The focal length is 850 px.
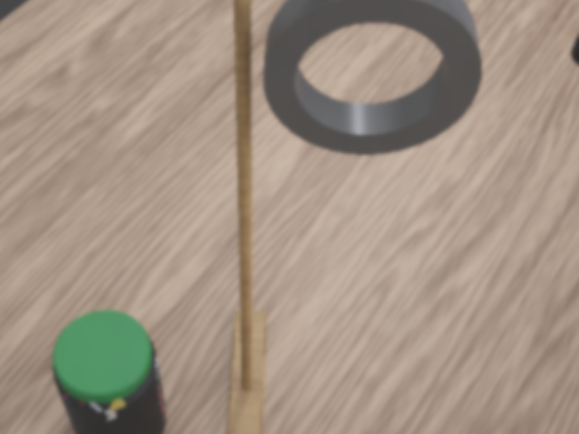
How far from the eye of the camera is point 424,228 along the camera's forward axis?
2.911 feet

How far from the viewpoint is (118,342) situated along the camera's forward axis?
647 millimetres

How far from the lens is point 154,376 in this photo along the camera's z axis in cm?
65.5

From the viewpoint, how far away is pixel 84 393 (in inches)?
24.43

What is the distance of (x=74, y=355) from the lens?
2.095 ft

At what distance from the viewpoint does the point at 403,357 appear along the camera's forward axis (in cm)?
79.4

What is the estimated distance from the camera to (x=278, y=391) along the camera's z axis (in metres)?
0.766
